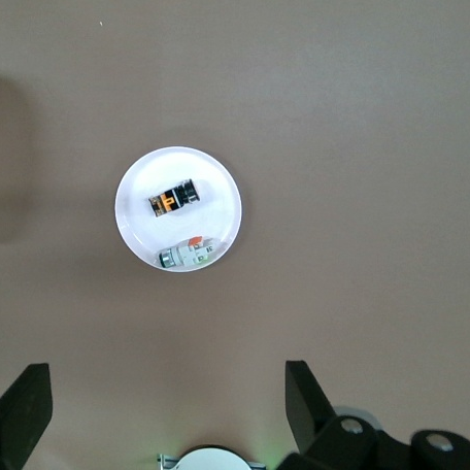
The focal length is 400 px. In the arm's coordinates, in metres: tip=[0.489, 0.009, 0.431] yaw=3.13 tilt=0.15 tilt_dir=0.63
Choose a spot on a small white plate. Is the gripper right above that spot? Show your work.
Small white plate: pixel (213, 216)
Going straight down, the gripper lands at: (219, 205)
Error right in the picture ≈ -0.008 m
Error up in the picture ≈ -0.017 m
Picture right, in the arm's axes = (cos(yaw), sin(yaw)) = (cos(3.13), sin(3.13)) = (-1.000, 0.012)
Picture up, in the arm's axes = (-sin(yaw), cos(yaw)) = (-0.012, -1.000)
Move = error right × picture right + error up × picture up = -0.008 × (-1.000, 0.012) + (-0.017) × (-0.012, -1.000) = (0.008, 0.017) m
Target = tip + move = (0.489, 0.009) + (0.008, 0.017) = (0.497, 0.026) m
Distance to move = √(0.008² + 0.017²) = 0.019 m
Lined up (within 0.02 m)? 0.019 < 0.02, so yes
